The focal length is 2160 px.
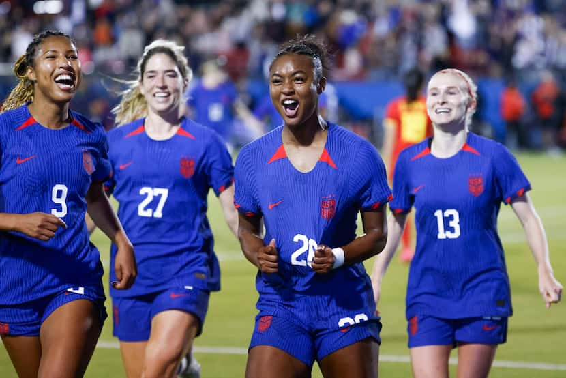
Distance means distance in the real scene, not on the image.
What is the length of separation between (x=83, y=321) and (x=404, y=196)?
2753 millimetres

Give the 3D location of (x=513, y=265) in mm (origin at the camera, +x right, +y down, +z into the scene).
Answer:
(2926, 973, 27391)

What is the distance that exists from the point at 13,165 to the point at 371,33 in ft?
169

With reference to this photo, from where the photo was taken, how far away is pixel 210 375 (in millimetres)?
16812

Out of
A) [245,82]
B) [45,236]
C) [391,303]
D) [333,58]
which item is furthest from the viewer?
[245,82]

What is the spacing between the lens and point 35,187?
36.3ft

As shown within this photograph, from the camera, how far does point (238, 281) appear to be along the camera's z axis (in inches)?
994

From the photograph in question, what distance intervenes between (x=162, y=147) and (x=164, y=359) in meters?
1.67

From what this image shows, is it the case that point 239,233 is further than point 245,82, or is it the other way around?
point 245,82

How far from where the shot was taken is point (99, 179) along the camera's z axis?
12.0m

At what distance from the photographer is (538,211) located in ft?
124

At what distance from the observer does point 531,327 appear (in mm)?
20234

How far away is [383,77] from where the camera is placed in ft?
191

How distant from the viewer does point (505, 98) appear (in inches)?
2279

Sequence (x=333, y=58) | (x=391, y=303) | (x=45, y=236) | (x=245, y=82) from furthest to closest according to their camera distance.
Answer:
(x=245, y=82), (x=391, y=303), (x=333, y=58), (x=45, y=236)

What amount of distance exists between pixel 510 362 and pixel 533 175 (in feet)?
103

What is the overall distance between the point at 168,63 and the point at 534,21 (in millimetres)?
49531

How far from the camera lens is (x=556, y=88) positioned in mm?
59156

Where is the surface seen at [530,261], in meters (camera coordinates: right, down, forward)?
(3.23, 0.95, 28.16)

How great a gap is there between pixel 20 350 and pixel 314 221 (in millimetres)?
1748

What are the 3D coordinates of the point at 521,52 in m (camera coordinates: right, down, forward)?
(6.92, -3.95, 62.72)

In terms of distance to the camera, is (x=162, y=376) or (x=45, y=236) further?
(x=162, y=376)
